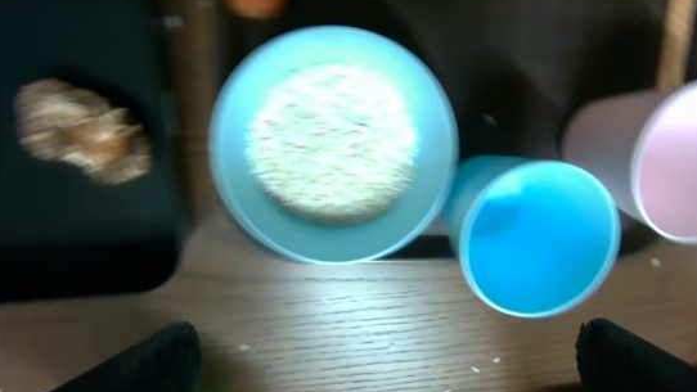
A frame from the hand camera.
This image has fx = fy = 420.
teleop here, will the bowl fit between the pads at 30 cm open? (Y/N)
Y.
